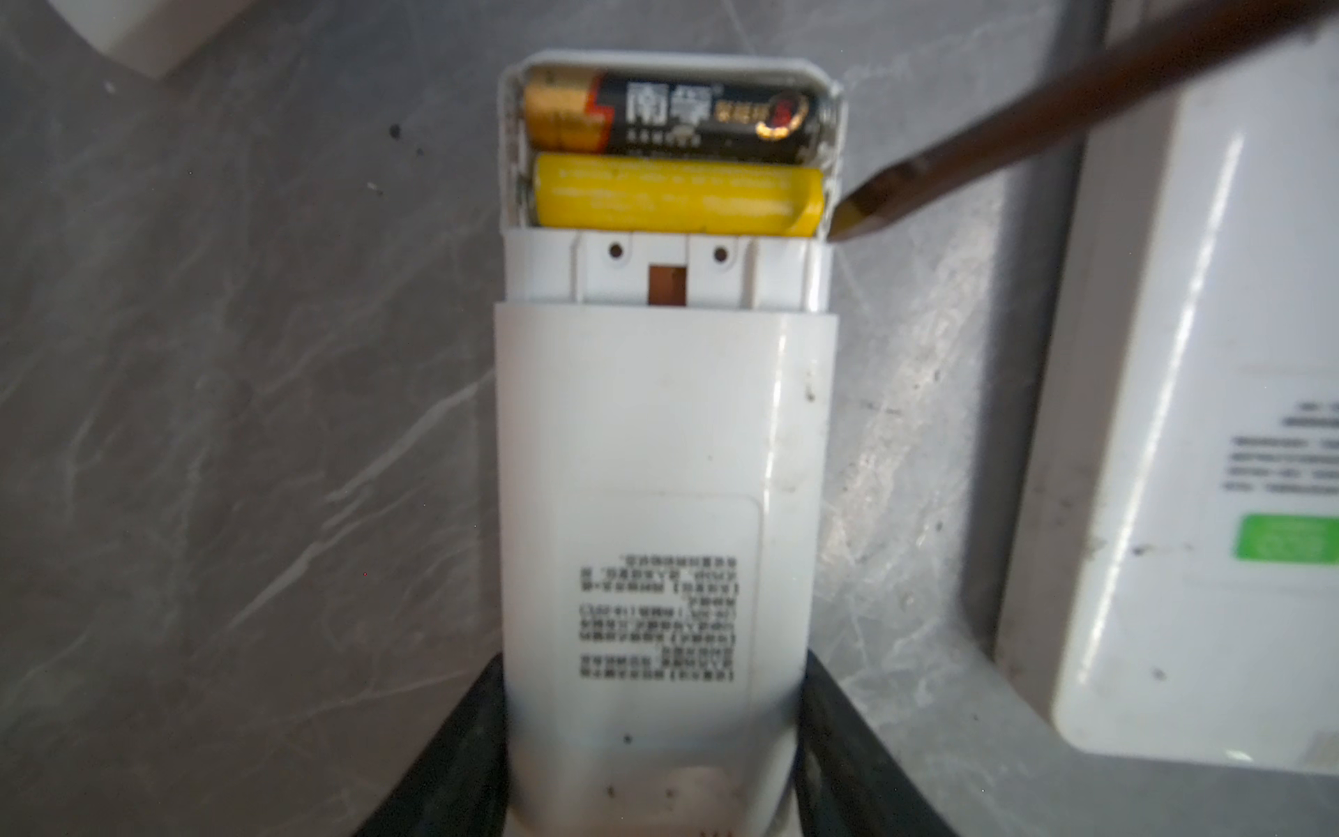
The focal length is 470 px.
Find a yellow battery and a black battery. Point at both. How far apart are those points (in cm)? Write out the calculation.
Yellow battery: pixel (677, 194), depth ≈ 6.8 cm
Black battery: pixel (681, 118), depth ≈ 6.7 cm
Gap in the image plane ≈ 1.0 cm
Depth gap = 6.8 - 6.7 = 0.1 cm
Total distance = √(gap in the image plane² + depth gap²) = √(1.0² + 0.1²) = 1.0 cm
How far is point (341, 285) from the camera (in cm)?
9.0
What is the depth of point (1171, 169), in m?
0.06
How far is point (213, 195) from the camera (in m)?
0.09
